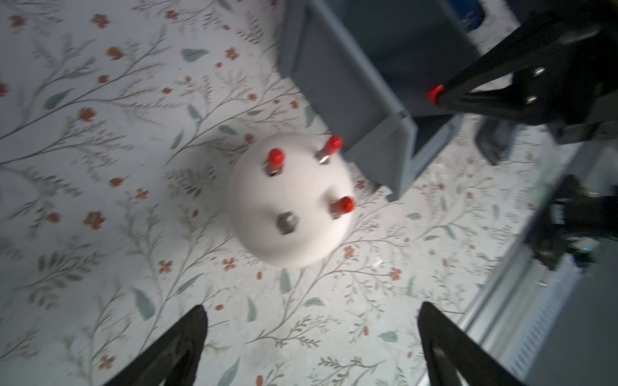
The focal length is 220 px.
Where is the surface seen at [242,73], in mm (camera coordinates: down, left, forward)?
(-148, 88, 289)

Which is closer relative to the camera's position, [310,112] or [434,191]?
[310,112]

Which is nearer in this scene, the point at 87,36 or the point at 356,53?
the point at 356,53

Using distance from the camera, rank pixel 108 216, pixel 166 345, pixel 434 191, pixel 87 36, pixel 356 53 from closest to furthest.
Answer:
pixel 166 345, pixel 356 53, pixel 108 216, pixel 87 36, pixel 434 191

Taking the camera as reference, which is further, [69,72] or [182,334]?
[69,72]

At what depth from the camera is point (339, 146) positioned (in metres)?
0.15

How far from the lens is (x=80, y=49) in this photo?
0.24 m

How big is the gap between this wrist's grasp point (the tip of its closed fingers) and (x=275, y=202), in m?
0.08

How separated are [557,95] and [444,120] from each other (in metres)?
0.16

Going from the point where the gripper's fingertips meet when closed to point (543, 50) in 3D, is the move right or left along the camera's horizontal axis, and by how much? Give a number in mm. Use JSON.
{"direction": "right", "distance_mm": 146}

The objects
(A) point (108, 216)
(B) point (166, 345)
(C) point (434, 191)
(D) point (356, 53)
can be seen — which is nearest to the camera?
(B) point (166, 345)

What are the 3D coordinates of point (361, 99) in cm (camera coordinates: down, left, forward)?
(-9.1, -5.5, 22.6)

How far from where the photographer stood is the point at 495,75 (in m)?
0.15

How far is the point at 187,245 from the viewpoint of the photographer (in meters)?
0.24

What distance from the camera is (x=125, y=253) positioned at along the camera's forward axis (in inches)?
8.65

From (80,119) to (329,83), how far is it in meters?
0.27

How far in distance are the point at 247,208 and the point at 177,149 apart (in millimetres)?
150

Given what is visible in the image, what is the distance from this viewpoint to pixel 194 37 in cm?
27.9

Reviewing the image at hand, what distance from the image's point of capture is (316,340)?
25.6 cm

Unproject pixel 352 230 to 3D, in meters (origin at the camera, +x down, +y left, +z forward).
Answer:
(0.048, -0.059, 0.293)

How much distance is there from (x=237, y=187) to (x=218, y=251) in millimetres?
112

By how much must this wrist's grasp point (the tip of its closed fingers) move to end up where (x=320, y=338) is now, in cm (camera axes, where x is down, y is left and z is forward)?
(11.3, -1.4, 16.2)

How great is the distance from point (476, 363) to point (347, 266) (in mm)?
222

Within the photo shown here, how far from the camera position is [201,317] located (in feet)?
0.29

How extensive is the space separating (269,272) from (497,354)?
36.0cm

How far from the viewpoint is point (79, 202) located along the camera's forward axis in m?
0.22

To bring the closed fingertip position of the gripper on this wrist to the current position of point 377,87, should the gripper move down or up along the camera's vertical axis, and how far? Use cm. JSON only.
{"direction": "up", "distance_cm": 14.0}
